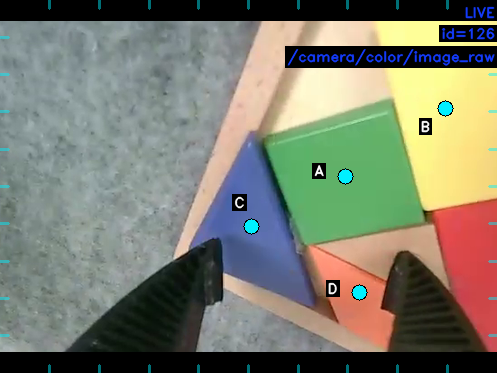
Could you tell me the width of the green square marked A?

3.5 centimetres.

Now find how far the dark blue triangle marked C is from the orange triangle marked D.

4.0 centimetres.

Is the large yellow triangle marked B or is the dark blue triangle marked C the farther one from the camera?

The dark blue triangle.

